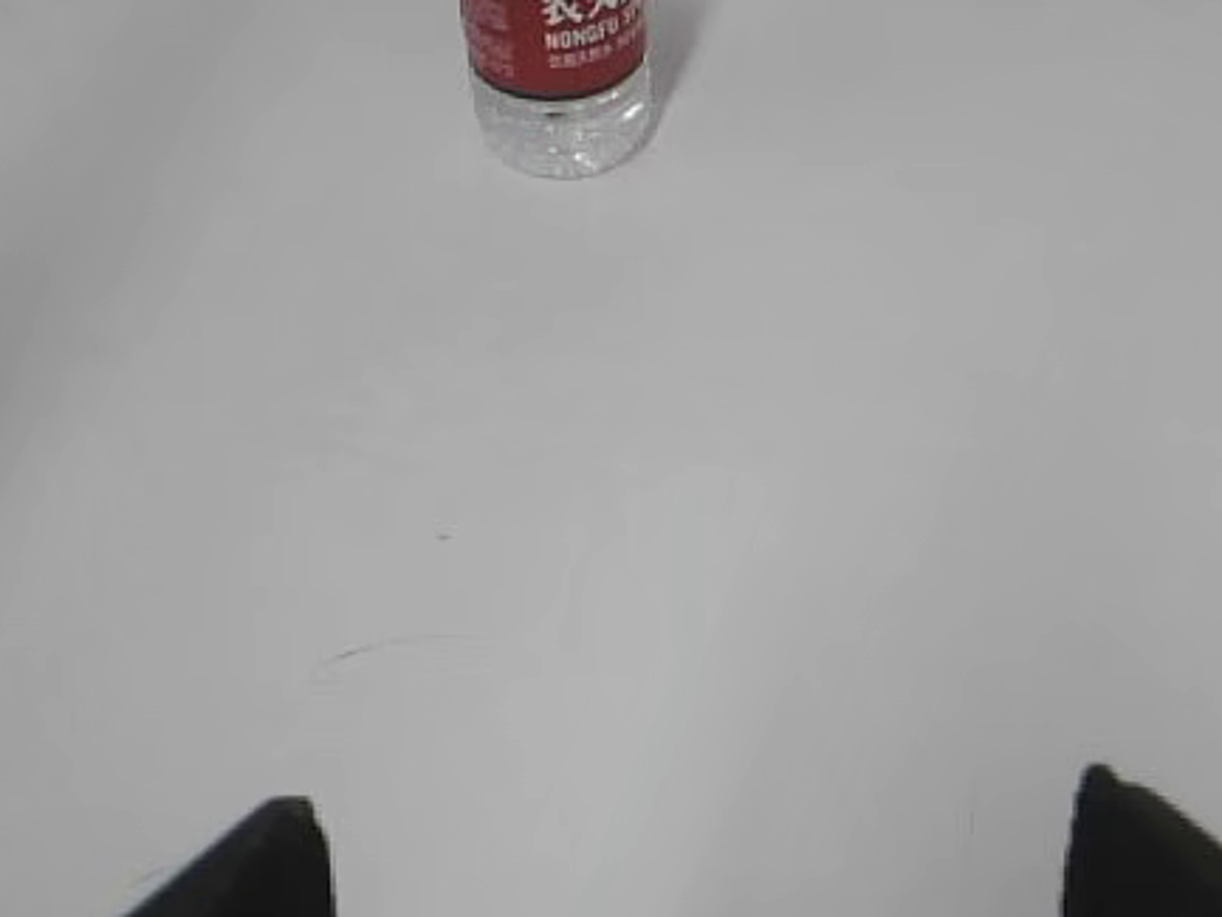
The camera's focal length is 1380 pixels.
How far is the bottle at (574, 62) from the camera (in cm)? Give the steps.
True size ≈ 5.9 cm
Edges: (471, 70), (643, 57)
Apparent size = √((643 - 471)² + (70 - 57)²) = 172 px
Distance from the camera = focal length × true size / apparent size = 1380 × 5.9 / 172 = 47.3 cm
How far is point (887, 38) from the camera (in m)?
0.541
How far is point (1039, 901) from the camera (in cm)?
34.3
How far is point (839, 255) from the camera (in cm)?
47.3
